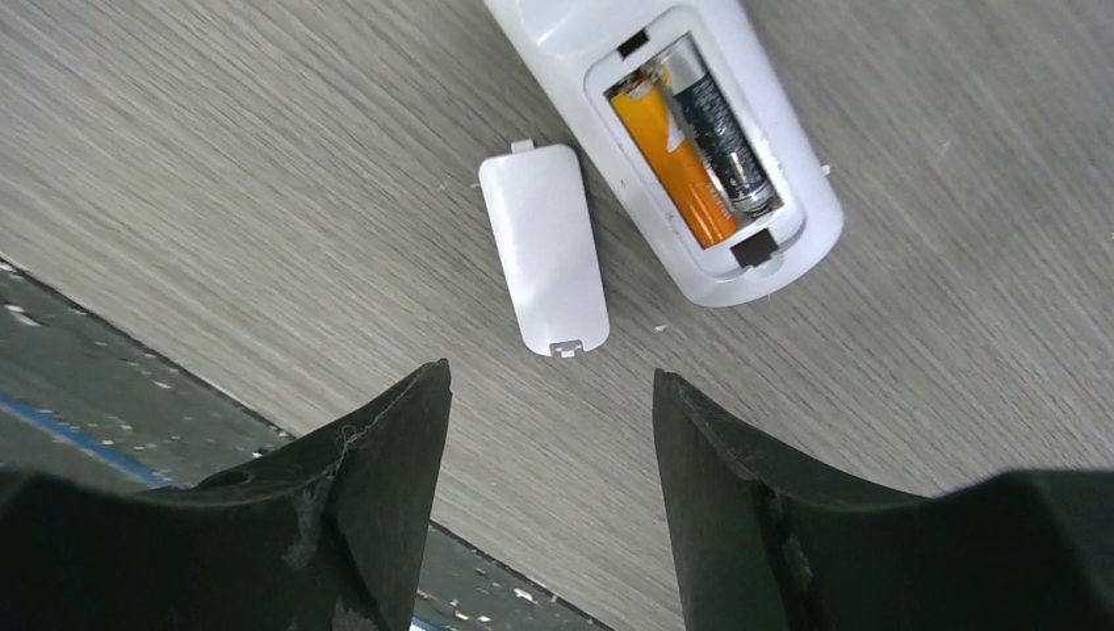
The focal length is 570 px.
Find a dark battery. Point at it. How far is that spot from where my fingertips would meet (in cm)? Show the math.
Where the fingertips would meet: at (548, 382), depth ≈ 14.9 cm
Dark battery: at (710, 118), depth ≈ 12.4 cm
Ahead = object depth − fingertip depth = 12.4 − 14.9 = -2.5 cm
Right of the fingertips ≈ 3.6 cm
Down from the fingertips ≈ -6.0 cm
Total distance = √(ahead² + right² + down²) = √((-2.5)² + 3.6² + (-6.0)²) = 7.4 cm
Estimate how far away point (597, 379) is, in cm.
18.9
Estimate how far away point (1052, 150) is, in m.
0.14
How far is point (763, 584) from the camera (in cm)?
6.9
